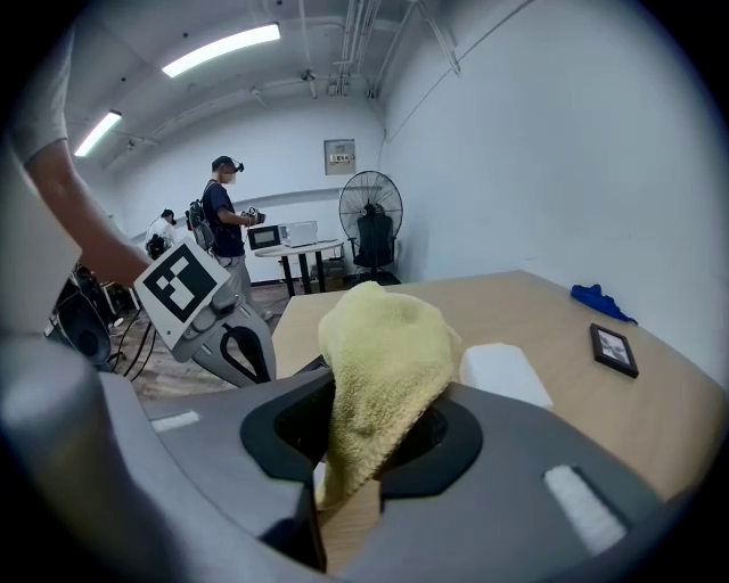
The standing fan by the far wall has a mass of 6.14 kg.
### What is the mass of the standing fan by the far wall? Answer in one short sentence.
The standing fan has a mass of 6.14 kg.

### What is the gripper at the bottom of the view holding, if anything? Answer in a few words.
a yellow cloth

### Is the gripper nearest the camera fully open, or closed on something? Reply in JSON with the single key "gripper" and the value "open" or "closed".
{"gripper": "closed"}

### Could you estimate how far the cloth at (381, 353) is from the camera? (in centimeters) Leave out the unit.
7.5

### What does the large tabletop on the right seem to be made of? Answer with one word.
wood

